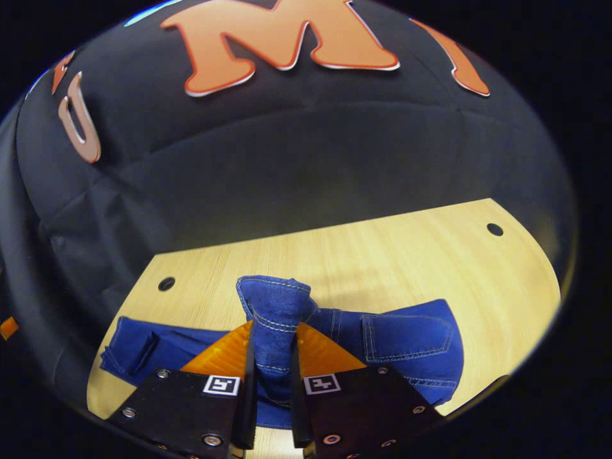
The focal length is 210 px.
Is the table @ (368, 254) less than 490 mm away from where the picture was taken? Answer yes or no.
yes
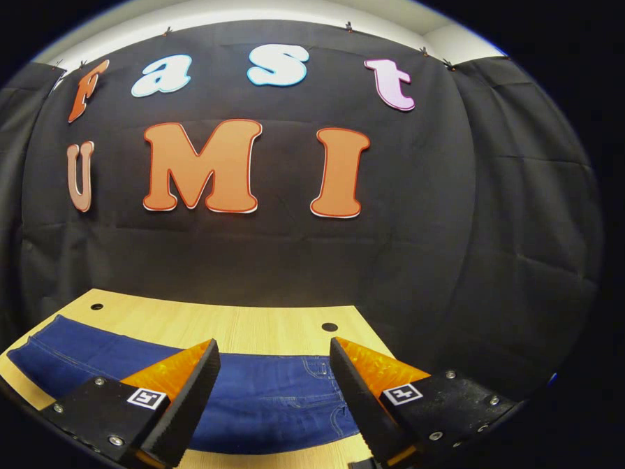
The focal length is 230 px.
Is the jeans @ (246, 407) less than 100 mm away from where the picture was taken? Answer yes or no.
no
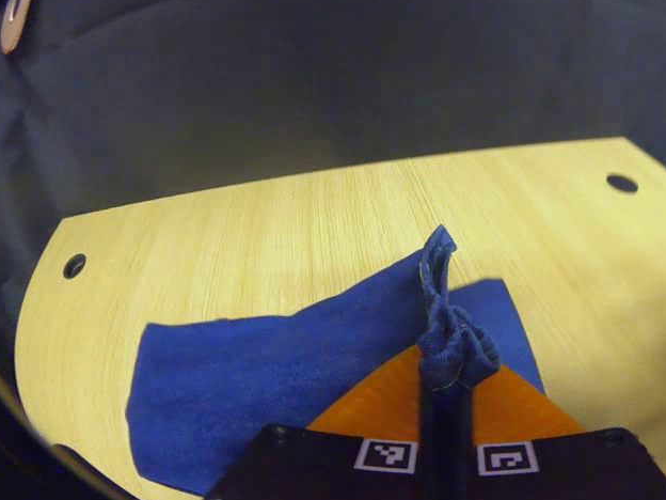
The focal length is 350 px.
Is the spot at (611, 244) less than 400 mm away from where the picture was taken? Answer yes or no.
yes
